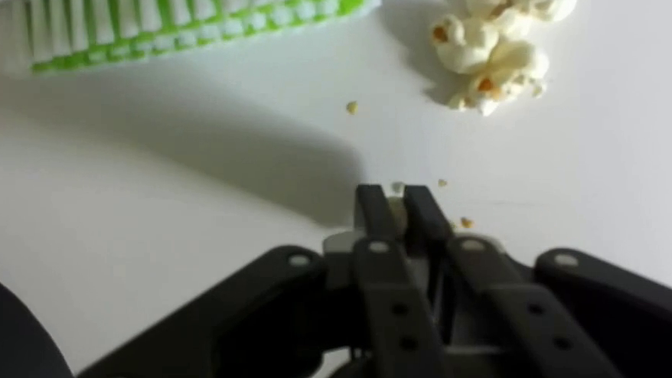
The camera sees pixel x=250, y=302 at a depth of 10.5 cm.
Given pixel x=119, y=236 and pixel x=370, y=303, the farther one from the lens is pixel x=119, y=236.
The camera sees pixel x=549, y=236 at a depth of 18.9 cm.
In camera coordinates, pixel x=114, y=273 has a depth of 18.2 cm.
